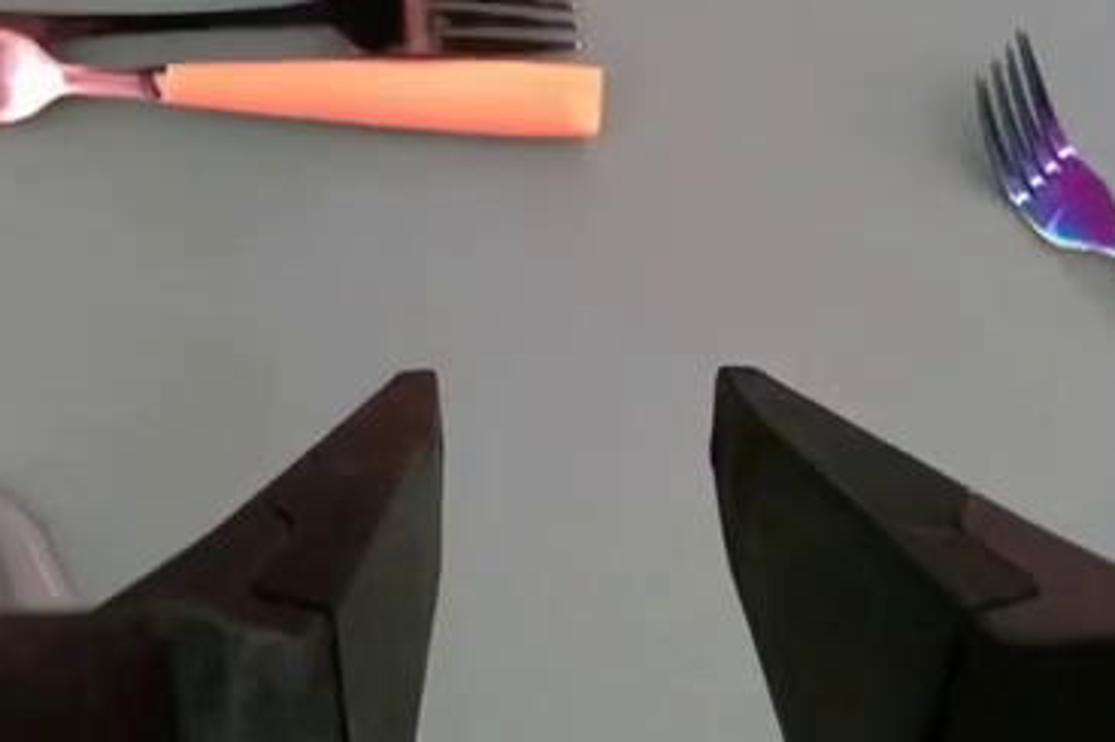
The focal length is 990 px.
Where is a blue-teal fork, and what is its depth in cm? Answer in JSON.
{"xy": [1052, 183], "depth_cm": 27.9}
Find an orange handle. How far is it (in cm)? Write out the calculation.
Pixel: (410, 92)
Opposite edges: (162, 99), (601, 99)
Apparent size = 601 - 162 = 439 px
Actual size ≈ 11.2 cm
Distance = focal length * actual size / apparent size = 990 * 11.2 / 439 = 25.3 cm
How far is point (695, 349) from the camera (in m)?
0.268
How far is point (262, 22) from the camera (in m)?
0.258
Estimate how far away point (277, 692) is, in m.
0.054
